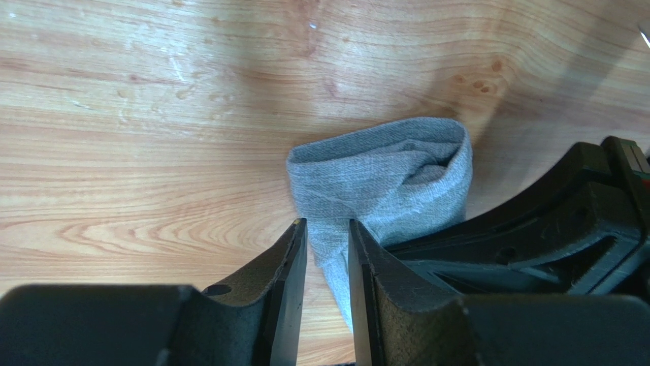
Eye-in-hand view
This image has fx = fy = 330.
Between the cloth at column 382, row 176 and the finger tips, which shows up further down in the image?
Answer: In the image, the finger tips appear further down.
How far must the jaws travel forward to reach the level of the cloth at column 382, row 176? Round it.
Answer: Something like 2 centimetres.
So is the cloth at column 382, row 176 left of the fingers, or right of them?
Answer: Should be right.
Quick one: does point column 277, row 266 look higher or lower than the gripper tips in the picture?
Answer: Point column 277, row 266 is lower in the picture.
